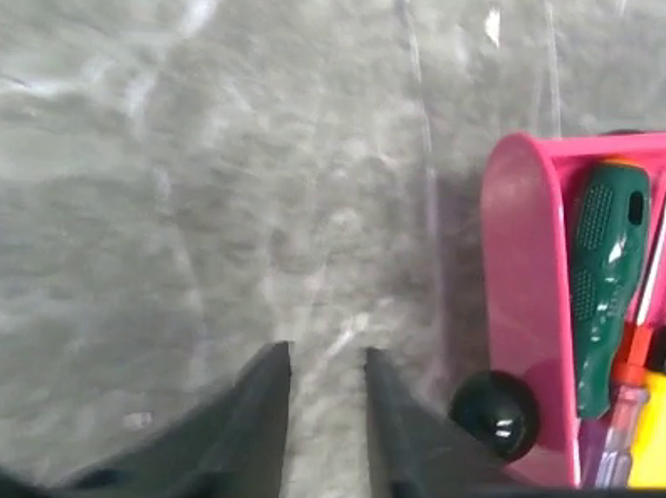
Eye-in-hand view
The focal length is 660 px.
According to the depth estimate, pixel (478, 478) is 7.6 centimeters from the camera.
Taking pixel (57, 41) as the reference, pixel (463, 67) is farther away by 10.0 centimeters.
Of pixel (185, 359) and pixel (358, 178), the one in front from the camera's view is pixel (185, 359).
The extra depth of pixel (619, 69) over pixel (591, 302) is 18.8 centimeters.
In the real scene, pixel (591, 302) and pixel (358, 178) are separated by 12.2 centimeters, point to point.
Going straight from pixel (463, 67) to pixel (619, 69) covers 13.0 centimeters.
